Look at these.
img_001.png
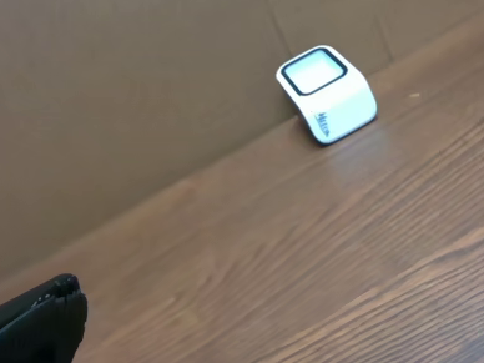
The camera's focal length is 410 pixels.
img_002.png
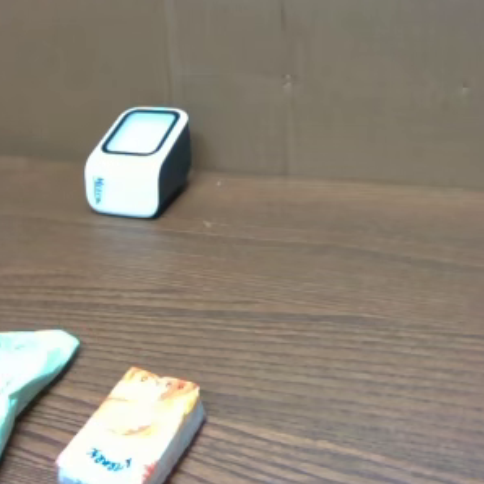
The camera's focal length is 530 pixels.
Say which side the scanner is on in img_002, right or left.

Left

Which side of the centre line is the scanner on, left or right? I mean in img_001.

Right

